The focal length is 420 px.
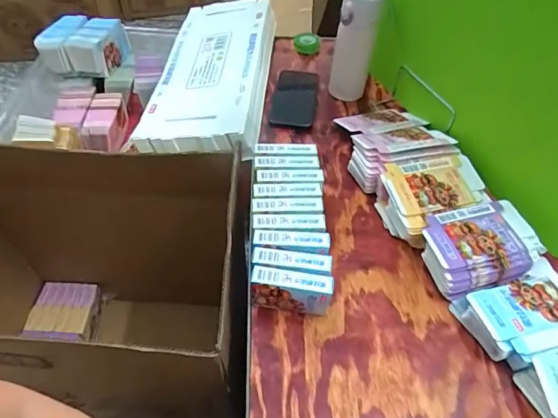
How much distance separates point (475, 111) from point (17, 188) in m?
0.910

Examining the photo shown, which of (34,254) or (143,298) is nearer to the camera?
(34,254)

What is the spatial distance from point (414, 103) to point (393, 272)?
36.9 centimetres

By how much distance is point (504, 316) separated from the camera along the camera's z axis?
1.599 feet

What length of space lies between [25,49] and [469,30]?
1885 millimetres

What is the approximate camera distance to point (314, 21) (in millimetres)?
974

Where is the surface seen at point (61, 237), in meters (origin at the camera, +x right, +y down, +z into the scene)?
(-0.475, 0.063, 0.907)

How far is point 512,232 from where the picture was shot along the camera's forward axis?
0.551 m

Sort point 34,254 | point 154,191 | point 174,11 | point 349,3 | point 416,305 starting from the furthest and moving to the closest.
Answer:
point 174,11, point 34,254, point 154,191, point 349,3, point 416,305

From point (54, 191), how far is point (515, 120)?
918mm

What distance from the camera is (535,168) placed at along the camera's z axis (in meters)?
0.890

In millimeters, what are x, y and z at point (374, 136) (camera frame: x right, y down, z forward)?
(155, -118, 674)

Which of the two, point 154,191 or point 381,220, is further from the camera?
point 154,191

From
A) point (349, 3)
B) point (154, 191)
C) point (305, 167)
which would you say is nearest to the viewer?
point (305, 167)

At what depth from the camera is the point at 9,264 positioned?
0.889 m

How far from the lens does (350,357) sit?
48.4cm

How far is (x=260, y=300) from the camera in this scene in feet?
1.638

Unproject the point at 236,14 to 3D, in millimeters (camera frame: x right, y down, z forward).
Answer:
(-92, -418, 892)

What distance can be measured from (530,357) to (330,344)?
21.9 cm

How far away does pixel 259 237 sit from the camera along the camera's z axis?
0.504 m

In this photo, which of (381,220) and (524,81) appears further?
(524,81)

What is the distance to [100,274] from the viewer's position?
1.016 m

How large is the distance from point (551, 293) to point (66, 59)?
959 millimetres
